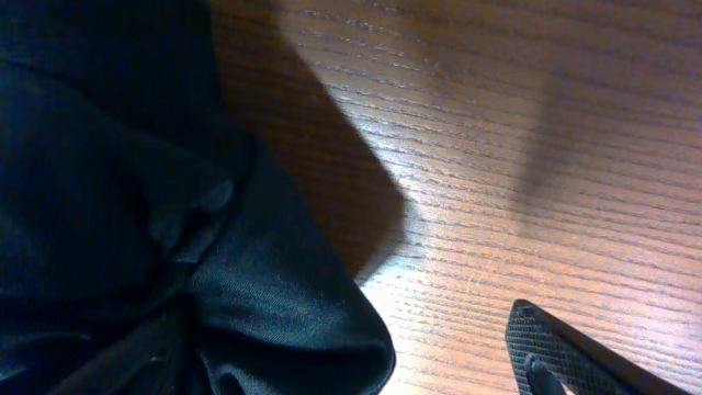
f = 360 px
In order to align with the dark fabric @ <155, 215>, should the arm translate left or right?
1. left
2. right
1
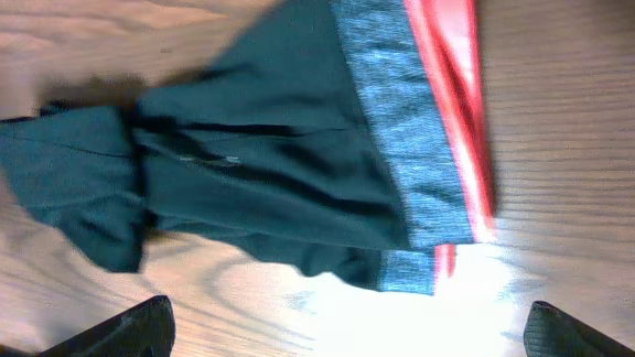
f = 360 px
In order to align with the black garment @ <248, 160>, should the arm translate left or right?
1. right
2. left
2
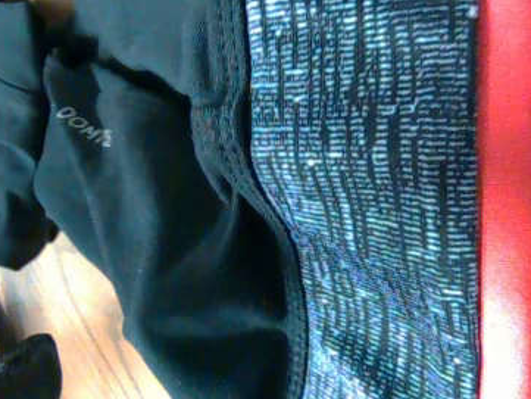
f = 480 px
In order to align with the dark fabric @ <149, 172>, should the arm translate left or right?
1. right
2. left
2
